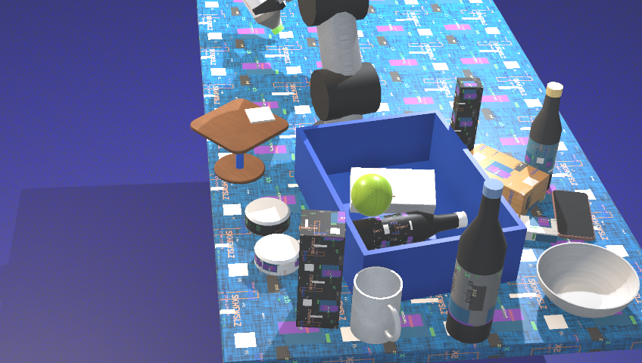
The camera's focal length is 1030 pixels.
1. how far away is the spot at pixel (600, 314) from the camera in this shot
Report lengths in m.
~1.72 metres.
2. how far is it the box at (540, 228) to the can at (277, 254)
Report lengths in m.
~0.51 metres.
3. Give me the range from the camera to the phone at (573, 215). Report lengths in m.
~2.00 metres.
